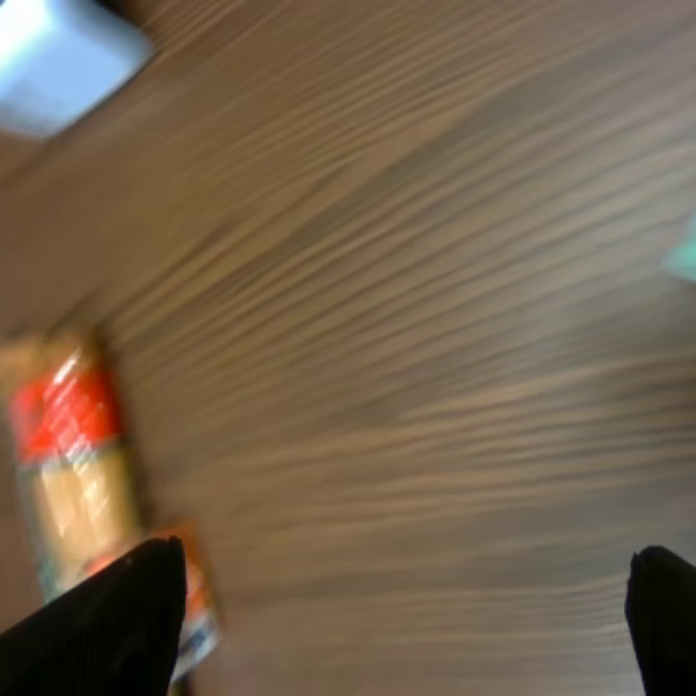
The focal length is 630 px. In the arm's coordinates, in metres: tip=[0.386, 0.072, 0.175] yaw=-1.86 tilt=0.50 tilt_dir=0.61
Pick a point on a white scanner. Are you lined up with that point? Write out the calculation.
White scanner: pixel (20, 60)
Spot straight below the gripper: (583, 380)
Error right in the picture ≈ -0.271 m
Error up in the picture ≈ 0.147 m
Picture right, in the arm's axes = (cos(yaw), sin(yaw)) = (cos(-1.86), sin(-1.86)) = (-0.285, -0.958)
Picture up, in the arm's axes = (-sin(yaw), cos(yaw)) = (0.958, -0.285)
Move = error right × picture right + error up × picture up = -0.271 × (-0.285, -0.958) + 0.147 × (0.958, -0.285) = (0.218, 0.218) m
Goal = tip + move = (0.386, 0.072) + (0.218, 0.218) = (0.604, 0.290) m
Distance to move = √(0.218² + 0.218²) = 0.308 m
Lined up (within 0.02 m)? 0.308 ≥ 0.02, so no
